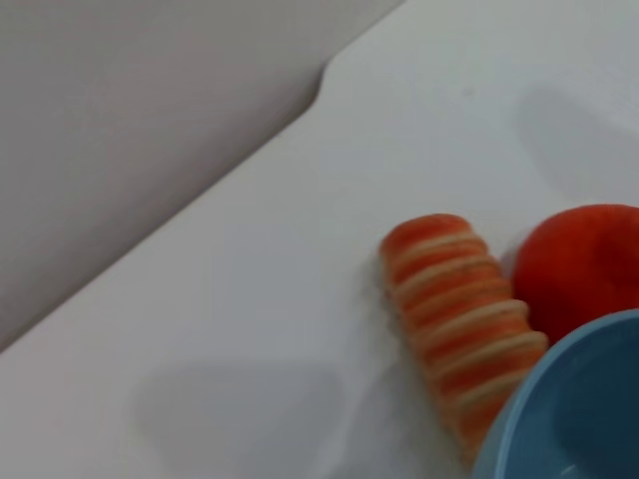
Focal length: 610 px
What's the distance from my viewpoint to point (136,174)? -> 0.378 metres
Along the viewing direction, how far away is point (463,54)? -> 0.460 metres
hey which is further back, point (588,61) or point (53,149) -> Point (588,61)
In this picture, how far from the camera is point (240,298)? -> 0.351 metres
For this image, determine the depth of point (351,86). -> 0.446 metres
